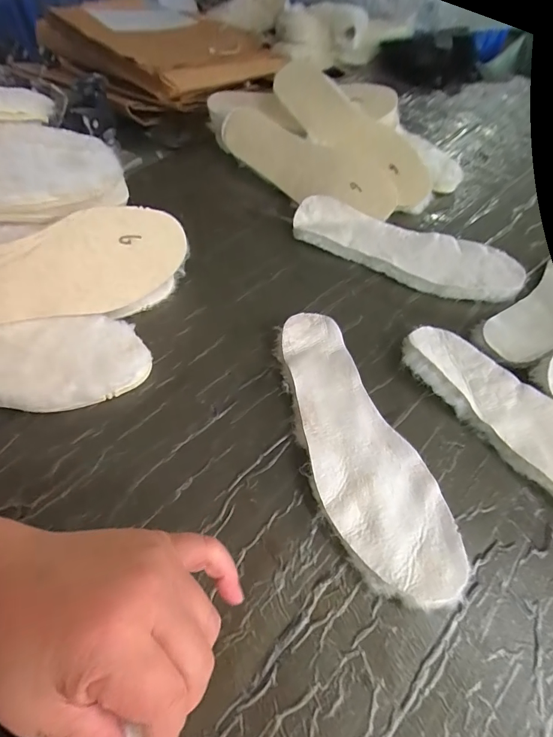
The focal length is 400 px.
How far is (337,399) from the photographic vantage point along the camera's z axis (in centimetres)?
37.2

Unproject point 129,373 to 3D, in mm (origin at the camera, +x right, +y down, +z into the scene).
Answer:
(-138, 5, 374)

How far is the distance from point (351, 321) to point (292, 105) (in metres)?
0.340

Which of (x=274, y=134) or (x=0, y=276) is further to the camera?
(x=274, y=134)

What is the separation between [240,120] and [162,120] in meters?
0.182

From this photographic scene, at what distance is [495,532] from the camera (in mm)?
320

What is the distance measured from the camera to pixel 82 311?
15.60 inches

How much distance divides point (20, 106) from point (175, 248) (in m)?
0.186

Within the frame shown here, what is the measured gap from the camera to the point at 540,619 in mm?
286

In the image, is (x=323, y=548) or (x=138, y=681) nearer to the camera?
(x=138, y=681)

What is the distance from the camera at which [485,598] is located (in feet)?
0.961

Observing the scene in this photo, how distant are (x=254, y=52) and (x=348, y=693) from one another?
934mm

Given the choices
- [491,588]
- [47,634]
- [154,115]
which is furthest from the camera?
[154,115]

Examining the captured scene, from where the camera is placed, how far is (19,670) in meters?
0.150

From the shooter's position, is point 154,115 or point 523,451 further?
point 154,115

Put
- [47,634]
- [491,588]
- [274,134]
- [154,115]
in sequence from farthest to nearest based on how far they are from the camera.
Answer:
[154,115] → [274,134] → [491,588] → [47,634]

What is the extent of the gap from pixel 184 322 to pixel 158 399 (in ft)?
0.324

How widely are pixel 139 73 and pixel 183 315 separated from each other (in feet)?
1.547

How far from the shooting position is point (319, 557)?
30.6cm

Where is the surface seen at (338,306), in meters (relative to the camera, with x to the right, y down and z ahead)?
(0.072, -0.071, 0.462)

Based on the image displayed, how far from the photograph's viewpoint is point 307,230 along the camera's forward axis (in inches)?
20.10

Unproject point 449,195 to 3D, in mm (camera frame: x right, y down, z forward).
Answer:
(248, -248, 576)

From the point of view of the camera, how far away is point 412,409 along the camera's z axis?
1.264 ft
